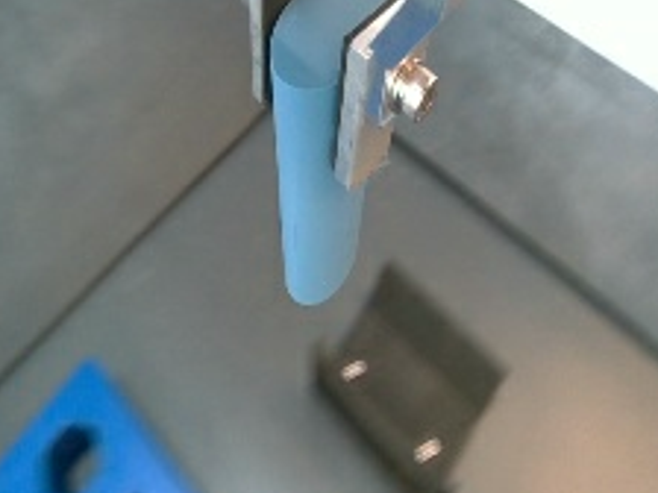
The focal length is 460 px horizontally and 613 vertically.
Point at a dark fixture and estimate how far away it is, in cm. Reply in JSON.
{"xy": [406, 391], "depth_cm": 39.3}
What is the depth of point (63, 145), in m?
0.430
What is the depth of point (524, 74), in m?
0.435
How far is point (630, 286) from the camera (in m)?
0.412
